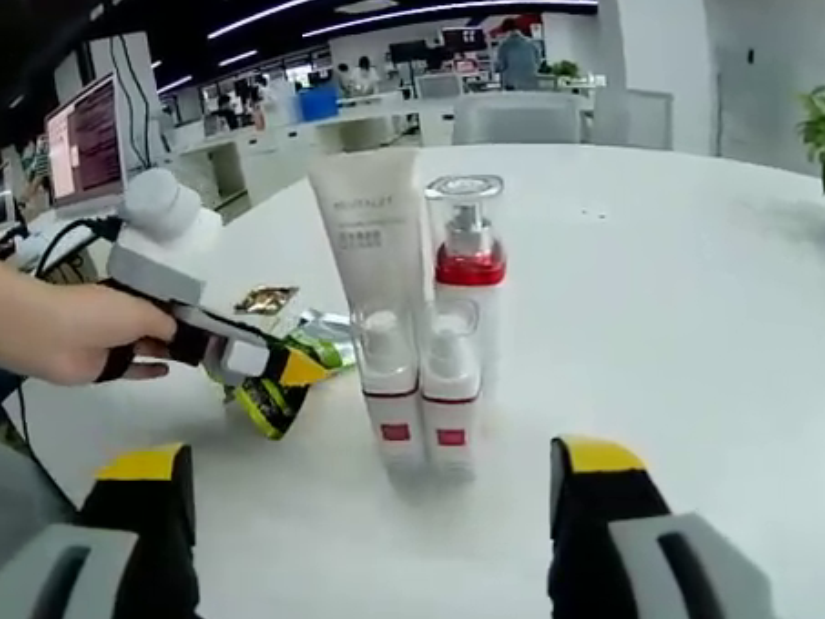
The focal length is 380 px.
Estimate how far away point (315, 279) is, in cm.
47.8
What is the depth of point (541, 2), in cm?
404.0
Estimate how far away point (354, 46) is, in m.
5.034
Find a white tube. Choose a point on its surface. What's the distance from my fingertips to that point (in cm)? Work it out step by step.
Where the fingertips would meet: at (402, 432), depth ~ 12.8 cm
White tube: at (365, 190), depth ~ 19.5 cm
Ahead = object depth - fingertip depth = 19.5 - 12.8 = 6.7 cm
Right of the fingertips ~ -1.4 cm
Down from the fingertips ~ -10.0 cm
Distance = sqrt(ahead**2 + right**2 + down**2) = sqrt(6.7**2 + (-1.4)**2 + (-10.0)**2) = 12.1 cm
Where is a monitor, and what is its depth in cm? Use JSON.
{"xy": [86, 166], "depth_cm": 55.6}
